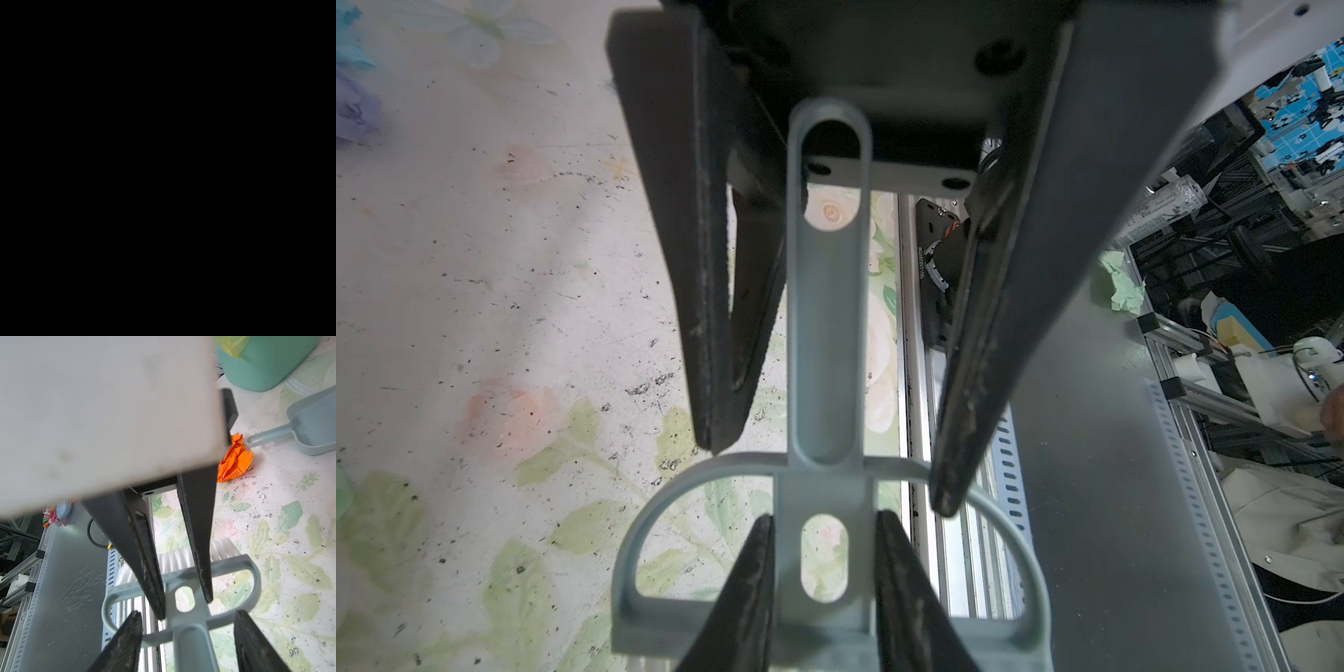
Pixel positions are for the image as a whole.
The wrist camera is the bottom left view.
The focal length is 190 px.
Q1. Please tell me the depth of the dustpan at (332, 420) as seen from the camera. Roughly is fine.
A1. about 29 cm

Q2. Can you tell how much farther the camera is from the surface at (8, 584) than from the surface at (47, 605)? Roughly is fine.
A2. about 23 cm

Q3. What depth would a depth sensor at the camera report for the surface at (234, 592)? Roughly is fine.
A3. about 27 cm

Q4. The surface at (266, 656) nearer to the lens than the surface at (227, 382)? (Y/N)
A4. Y

Q5. Can you tell how far the surface at (98, 563) is from the camera? Roughly is fine.
A5. about 52 cm

